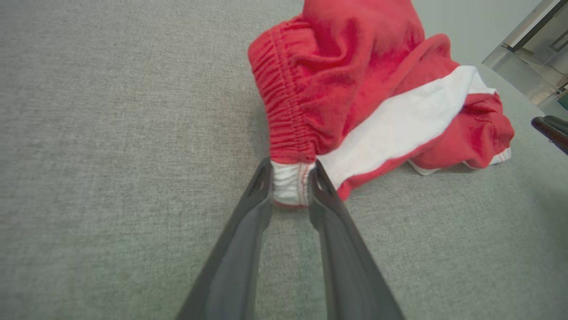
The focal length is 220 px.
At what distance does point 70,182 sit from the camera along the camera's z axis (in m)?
0.09

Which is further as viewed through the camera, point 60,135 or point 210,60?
point 210,60

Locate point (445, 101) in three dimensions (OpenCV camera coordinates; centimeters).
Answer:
(10.9, -3.5, 14.3)

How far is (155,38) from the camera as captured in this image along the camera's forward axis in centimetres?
15.7

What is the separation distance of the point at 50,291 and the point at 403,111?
0.606 feet

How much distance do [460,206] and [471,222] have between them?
1.2 centimetres

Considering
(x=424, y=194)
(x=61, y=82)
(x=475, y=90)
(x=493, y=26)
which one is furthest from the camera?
(x=493, y=26)

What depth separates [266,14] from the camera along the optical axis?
239 millimetres

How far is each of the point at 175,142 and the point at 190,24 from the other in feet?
0.41

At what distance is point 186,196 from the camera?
0.336 feet

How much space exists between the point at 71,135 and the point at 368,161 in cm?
15.1

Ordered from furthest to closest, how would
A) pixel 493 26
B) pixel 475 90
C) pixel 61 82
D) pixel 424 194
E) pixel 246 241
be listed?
pixel 493 26
pixel 475 90
pixel 424 194
pixel 61 82
pixel 246 241

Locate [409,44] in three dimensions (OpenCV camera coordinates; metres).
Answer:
(0.075, -0.065, 0.126)

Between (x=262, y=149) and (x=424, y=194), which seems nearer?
(x=262, y=149)

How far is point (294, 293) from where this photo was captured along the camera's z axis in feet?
0.31

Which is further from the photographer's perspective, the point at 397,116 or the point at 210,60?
the point at 210,60

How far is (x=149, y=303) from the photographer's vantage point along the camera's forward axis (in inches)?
3.12

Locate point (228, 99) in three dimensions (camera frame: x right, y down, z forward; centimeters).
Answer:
(-3.6, -3.6, 14.2)

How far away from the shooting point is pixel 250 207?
74 mm

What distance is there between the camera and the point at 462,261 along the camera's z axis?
0.428ft

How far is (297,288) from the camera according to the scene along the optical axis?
9.7cm

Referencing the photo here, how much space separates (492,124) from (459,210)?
0.336ft

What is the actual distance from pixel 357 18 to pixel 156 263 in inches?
5.14
